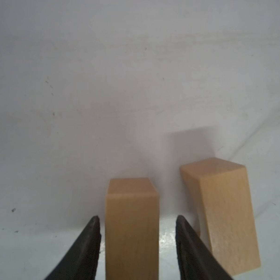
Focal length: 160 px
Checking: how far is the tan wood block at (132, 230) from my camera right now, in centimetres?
approx. 8.3 cm

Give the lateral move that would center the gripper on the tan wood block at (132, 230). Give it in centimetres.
0.3 cm left

